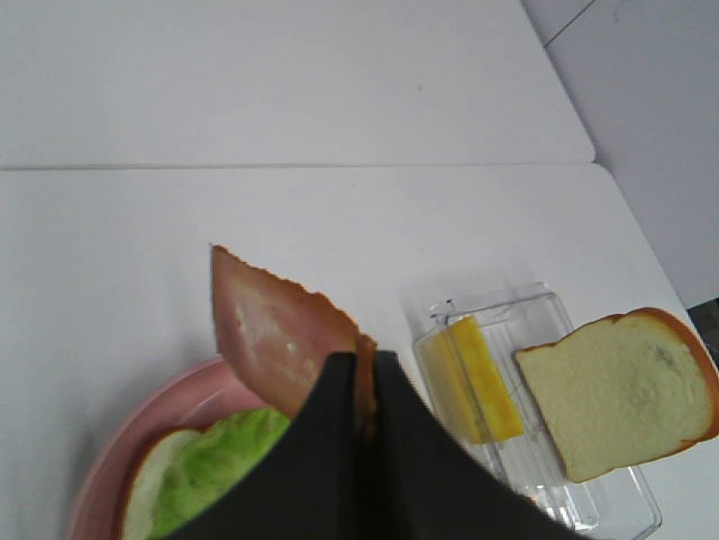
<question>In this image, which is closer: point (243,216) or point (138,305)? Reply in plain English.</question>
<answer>It's point (138,305).</answer>
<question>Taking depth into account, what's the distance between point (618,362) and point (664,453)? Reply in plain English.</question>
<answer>approx 6.6 cm</answer>
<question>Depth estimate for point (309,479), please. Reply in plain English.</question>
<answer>Somewhere near 7.2 cm.</answer>
